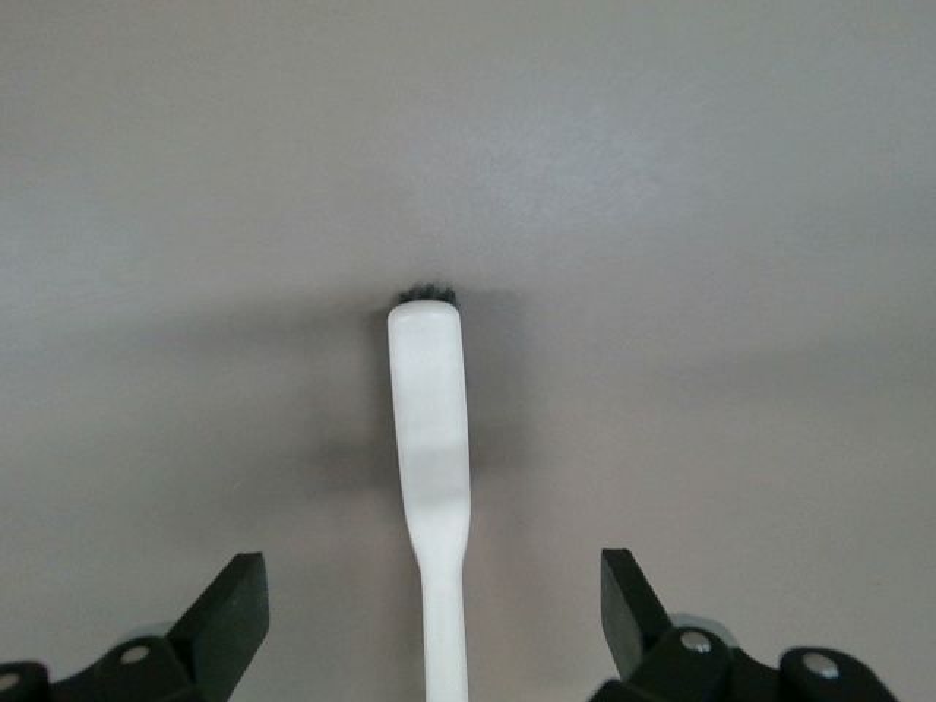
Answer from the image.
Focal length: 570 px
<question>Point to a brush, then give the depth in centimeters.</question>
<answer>(430, 424), 31 cm</answer>
